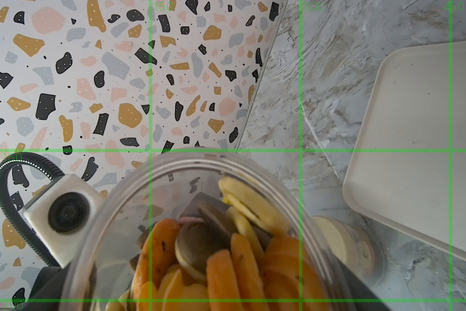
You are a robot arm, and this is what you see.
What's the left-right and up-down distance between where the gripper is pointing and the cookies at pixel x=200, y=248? 0.2cm left / 2.2cm up
